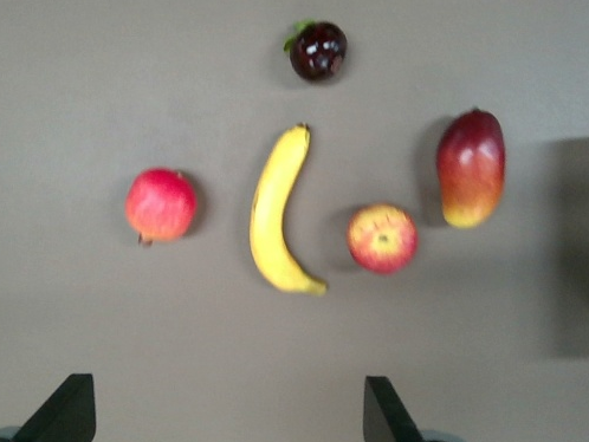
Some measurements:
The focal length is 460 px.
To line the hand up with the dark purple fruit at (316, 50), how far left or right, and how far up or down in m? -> Right 0.069 m, up 0.216 m.
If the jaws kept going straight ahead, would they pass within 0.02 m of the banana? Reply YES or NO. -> NO.
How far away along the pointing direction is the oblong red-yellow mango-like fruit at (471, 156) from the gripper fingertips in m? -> Around 0.302 m.
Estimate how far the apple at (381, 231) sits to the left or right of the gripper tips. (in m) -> Right 0.134 m.
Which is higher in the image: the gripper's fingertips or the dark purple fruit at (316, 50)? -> The dark purple fruit at (316, 50).
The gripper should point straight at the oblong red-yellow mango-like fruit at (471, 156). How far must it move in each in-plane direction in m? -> Right 0.223 m, up 0.107 m.
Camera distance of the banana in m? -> Around 0.509 m.
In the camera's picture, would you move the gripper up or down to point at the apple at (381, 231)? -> Up.
